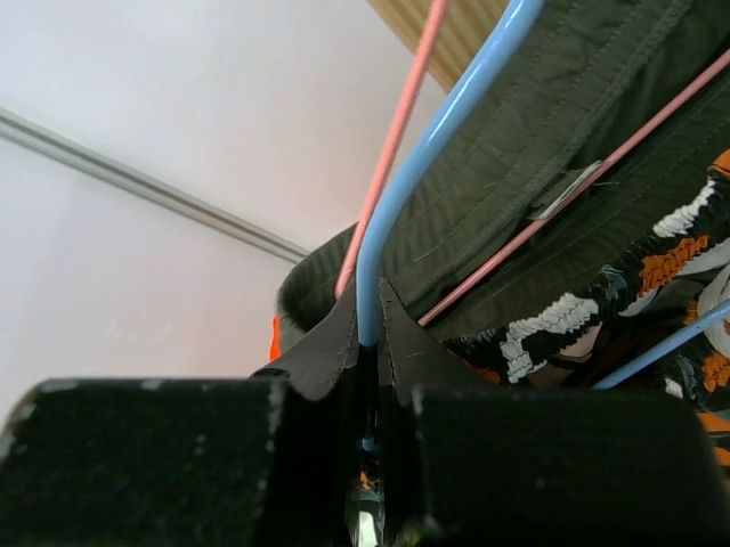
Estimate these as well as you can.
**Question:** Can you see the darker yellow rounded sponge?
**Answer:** no

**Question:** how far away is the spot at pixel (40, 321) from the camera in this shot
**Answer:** 616 millimetres

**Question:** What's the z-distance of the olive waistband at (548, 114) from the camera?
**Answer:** 177 millimetres

